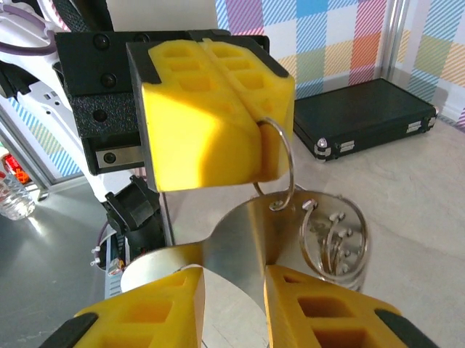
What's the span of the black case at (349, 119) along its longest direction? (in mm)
It's 301 millimeters long.
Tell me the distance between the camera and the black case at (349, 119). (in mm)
About 657 millimeters from the camera.
